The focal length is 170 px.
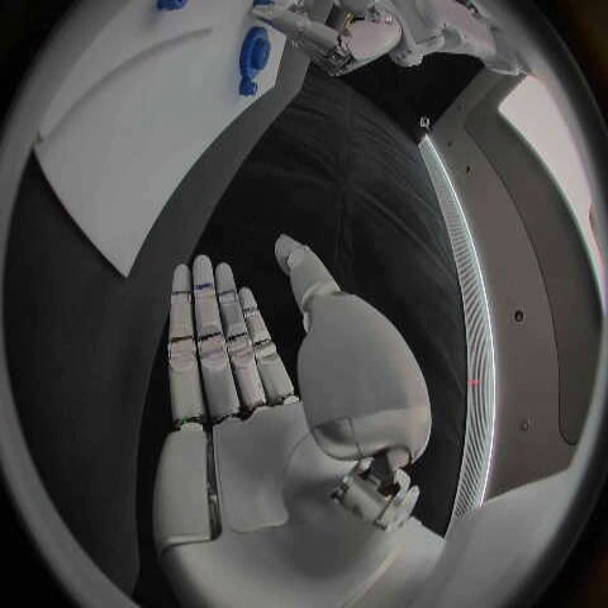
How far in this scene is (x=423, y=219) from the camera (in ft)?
3.83

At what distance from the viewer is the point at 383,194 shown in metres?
1.02

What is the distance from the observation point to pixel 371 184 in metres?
1.00

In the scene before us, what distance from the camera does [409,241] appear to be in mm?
989

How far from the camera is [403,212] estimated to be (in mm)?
1068

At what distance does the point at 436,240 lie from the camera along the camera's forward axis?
116.7cm

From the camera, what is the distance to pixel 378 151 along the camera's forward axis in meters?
1.21
